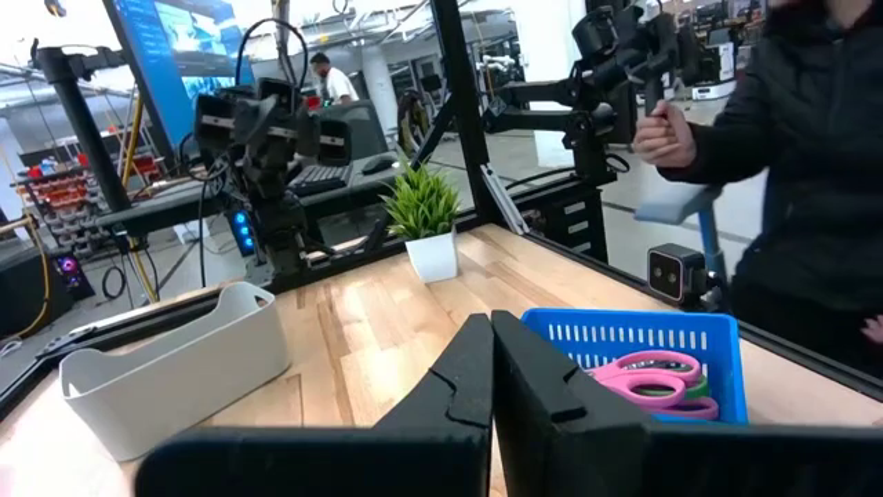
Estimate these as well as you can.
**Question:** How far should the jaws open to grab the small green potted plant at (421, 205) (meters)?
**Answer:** 0.082 m.

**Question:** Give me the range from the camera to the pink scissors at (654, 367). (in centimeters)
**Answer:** 30.7 cm.

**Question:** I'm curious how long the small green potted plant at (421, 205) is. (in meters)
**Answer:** 0.151 m.

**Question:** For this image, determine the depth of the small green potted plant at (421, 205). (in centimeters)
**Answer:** 58.6 cm.

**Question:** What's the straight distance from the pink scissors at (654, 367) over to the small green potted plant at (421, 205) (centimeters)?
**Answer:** 35.9 cm.

